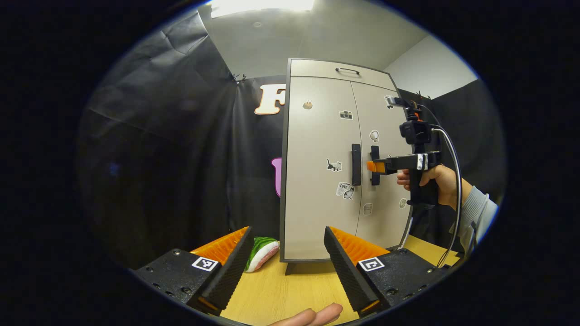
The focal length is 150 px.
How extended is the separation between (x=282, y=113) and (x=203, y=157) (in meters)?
0.576

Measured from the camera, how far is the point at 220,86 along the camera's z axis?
2.206 ft

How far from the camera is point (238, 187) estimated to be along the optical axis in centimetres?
87.4

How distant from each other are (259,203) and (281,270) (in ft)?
1.626

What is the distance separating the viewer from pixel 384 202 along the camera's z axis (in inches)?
16.63

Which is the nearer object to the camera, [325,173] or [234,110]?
[325,173]

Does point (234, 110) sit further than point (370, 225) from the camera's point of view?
Yes

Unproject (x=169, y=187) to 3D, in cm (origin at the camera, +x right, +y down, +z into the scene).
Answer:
(-43.4, 9.2, 38.8)

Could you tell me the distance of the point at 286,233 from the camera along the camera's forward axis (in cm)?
43.0

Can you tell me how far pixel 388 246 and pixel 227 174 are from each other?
39.00 inches

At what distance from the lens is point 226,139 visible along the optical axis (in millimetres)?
852

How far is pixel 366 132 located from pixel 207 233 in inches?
35.84

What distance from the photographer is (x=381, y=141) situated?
0.442 m

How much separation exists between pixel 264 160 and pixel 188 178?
47.8cm

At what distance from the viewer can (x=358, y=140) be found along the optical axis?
0.445m

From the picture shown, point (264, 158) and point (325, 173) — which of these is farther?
point (264, 158)

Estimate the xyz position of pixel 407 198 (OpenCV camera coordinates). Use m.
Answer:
(0.467, 0.152, 0.421)

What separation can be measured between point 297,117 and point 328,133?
11.8cm

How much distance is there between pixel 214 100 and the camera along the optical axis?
2.117 ft

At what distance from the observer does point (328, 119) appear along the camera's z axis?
45.3cm

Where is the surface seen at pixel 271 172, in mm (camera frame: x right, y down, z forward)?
(-109, 52, 885)
